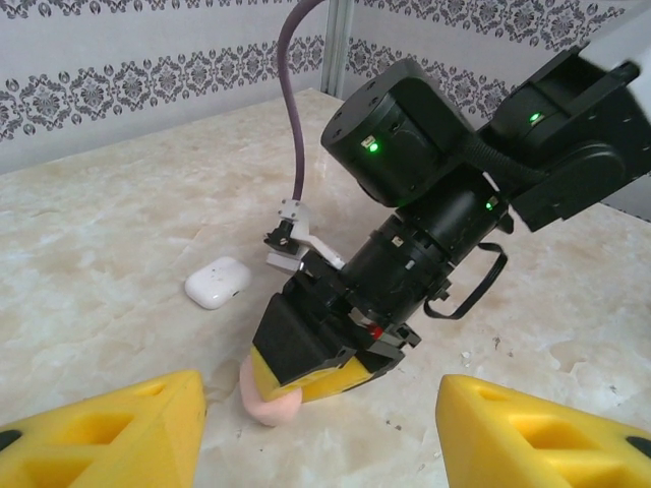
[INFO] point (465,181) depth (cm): 24.3
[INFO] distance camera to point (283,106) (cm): 77.6
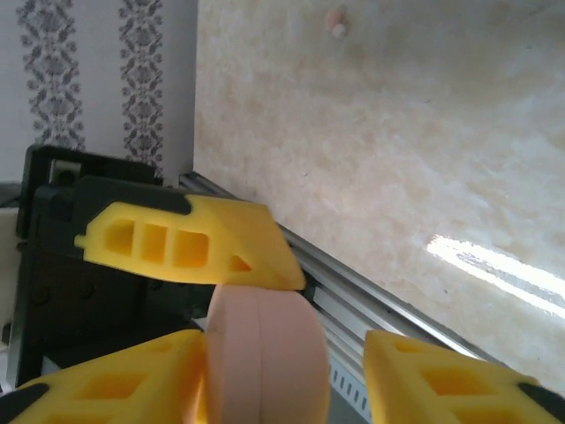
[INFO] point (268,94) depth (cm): 44.0
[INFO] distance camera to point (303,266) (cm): 43.5
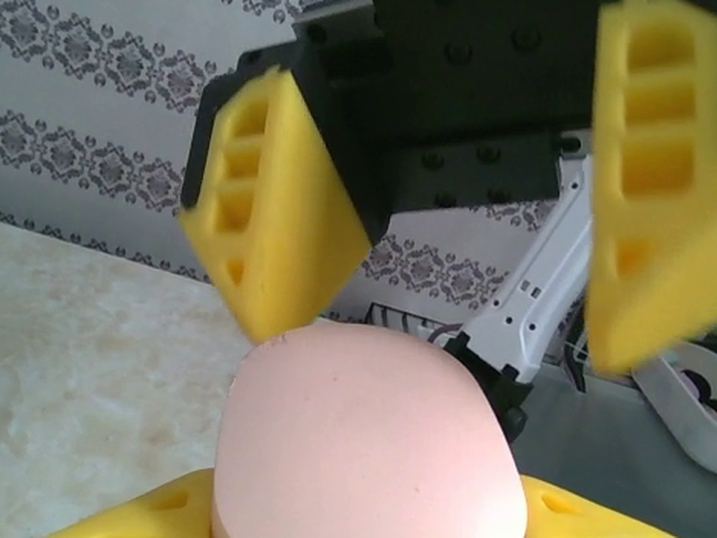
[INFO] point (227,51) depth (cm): 69.3
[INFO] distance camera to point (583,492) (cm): 62.4
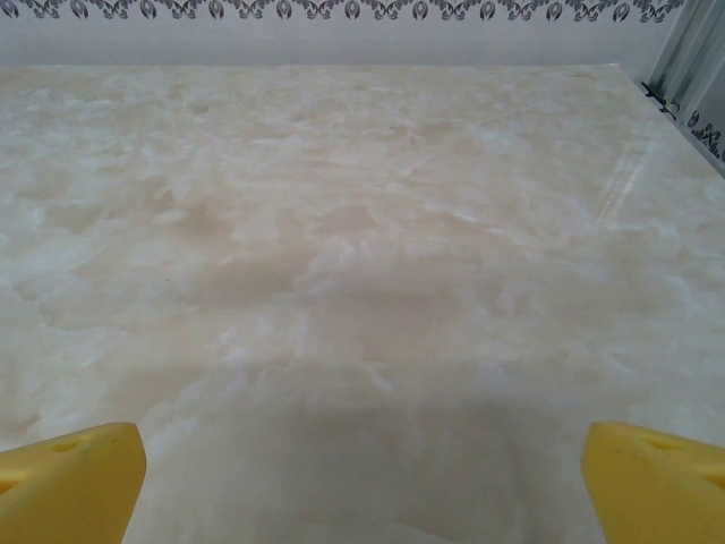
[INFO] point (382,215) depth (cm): 26.7
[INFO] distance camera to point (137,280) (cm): 23.1
